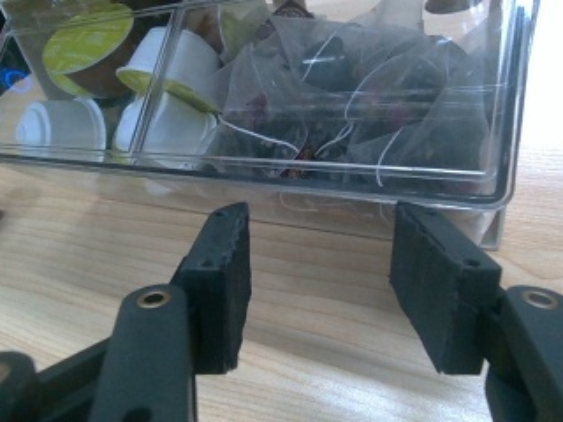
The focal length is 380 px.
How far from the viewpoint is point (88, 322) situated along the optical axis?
204 millimetres

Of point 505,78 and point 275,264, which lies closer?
point 505,78

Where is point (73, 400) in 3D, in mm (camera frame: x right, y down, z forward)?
(-33, 30, 61)

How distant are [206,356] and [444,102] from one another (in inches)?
4.49

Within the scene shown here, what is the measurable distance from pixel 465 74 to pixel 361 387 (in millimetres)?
121

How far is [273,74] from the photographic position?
0.553ft

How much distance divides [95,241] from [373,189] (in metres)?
0.210

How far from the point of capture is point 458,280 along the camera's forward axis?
7.1 centimetres

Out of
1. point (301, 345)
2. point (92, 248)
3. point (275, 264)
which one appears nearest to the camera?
point (301, 345)

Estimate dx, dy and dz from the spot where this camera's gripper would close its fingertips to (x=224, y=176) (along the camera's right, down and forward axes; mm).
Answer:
(-30, -20, 17)

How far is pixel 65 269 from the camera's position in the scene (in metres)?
0.238

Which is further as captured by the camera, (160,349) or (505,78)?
(505,78)

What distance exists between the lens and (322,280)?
0.595 feet

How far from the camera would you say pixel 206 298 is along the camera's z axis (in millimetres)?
74

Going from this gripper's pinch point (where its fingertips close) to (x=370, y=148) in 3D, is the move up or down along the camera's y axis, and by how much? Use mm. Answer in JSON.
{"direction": "up", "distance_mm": 31}

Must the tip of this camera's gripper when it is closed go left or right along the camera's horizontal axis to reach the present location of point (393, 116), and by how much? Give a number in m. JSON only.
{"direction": "right", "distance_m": 0.031}

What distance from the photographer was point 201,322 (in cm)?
7.5

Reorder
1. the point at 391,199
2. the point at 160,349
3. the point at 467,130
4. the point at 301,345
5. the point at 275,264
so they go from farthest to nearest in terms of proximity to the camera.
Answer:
1. the point at 275,264
2. the point at 301,345
3. the point at 467,130
4. the point at 391,199
5. the point at 160,349

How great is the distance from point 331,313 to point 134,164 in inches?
4.12

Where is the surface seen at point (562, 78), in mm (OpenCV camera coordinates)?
(175, -83, 233)

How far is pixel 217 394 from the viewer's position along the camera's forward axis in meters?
0.158

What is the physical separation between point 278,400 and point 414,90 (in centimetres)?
13.0

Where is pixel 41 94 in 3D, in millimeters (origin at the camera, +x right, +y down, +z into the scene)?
(-144, -70, 231)

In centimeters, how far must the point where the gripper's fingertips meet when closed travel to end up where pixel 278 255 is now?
8.9

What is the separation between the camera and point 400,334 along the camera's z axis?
15.4 cm

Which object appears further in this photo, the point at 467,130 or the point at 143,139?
the point at 143,139

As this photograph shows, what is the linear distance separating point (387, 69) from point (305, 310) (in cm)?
10.9
